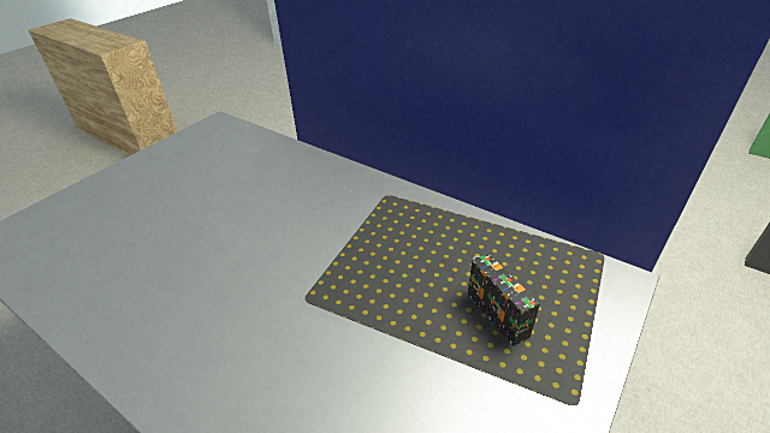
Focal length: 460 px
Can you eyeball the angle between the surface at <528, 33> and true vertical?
about 0 degrees
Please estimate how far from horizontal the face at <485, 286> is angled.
about 90 degrees
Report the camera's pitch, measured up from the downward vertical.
about 50 degrees
